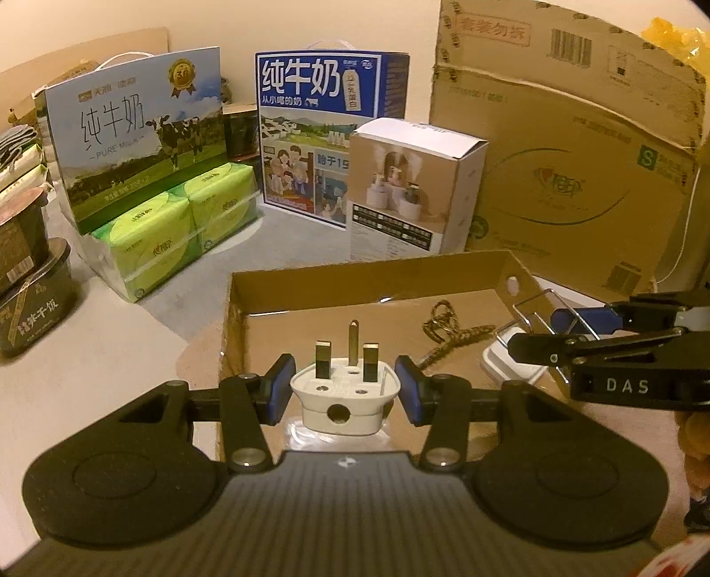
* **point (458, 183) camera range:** 12 inches
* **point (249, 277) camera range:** 13 inches
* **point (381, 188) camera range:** 14 inches
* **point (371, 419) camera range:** 5 inches
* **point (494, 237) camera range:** 18 inches
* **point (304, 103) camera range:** 17 inches
